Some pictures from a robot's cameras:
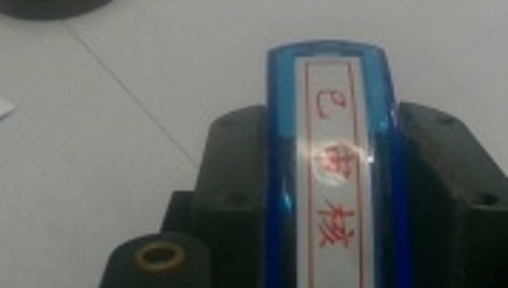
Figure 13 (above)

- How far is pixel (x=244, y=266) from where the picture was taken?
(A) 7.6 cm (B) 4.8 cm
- A
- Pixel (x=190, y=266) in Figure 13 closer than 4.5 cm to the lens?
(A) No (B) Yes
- A
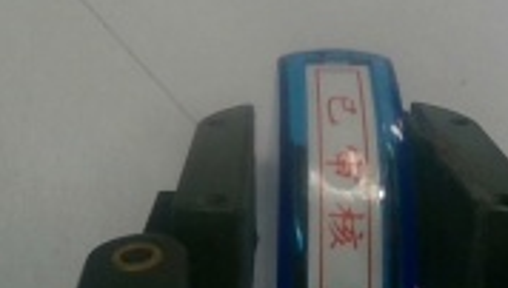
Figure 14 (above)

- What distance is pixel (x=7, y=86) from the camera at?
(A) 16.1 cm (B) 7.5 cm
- A
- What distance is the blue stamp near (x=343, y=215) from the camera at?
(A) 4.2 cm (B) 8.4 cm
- B
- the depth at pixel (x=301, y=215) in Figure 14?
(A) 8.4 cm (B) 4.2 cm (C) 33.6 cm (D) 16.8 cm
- A
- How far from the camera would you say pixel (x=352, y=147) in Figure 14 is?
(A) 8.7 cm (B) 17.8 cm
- A
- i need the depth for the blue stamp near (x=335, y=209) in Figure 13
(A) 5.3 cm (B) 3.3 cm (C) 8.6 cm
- C
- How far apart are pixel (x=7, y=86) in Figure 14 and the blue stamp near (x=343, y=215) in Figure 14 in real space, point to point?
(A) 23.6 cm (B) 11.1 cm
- B
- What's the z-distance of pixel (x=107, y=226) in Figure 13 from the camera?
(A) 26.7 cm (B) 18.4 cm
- B
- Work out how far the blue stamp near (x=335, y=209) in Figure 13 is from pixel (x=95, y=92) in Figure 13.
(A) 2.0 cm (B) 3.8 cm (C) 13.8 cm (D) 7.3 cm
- C
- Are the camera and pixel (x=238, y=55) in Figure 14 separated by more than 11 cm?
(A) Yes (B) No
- A
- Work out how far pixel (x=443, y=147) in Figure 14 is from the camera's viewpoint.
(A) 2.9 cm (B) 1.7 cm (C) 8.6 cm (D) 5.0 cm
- C
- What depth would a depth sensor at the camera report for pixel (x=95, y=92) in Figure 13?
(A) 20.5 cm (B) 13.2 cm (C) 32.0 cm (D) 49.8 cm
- A
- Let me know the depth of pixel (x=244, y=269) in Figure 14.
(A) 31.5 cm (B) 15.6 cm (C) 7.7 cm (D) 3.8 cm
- C
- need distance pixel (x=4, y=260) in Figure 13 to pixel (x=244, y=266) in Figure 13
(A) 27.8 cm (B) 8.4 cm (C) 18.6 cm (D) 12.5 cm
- D
